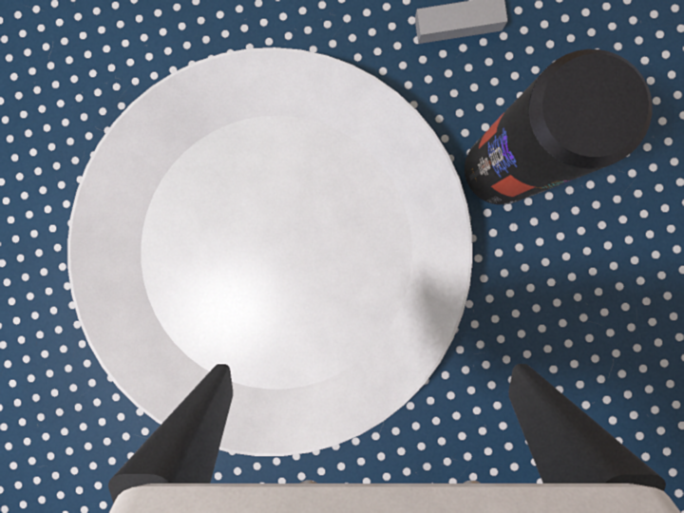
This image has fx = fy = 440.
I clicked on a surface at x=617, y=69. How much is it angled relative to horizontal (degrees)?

0°.

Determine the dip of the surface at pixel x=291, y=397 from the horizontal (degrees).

41°.

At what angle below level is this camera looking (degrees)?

87°.

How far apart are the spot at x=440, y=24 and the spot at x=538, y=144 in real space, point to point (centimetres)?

16.6 cm.

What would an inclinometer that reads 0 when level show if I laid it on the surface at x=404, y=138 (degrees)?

41°.

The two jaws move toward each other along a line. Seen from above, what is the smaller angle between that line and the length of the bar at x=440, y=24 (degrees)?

8°.

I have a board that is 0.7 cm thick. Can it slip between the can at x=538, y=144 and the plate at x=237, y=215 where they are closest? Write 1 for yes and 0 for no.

1

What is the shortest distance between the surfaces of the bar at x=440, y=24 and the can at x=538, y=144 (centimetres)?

7.6 cm.

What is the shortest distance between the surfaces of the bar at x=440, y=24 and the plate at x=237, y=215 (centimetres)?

5.5 cm.

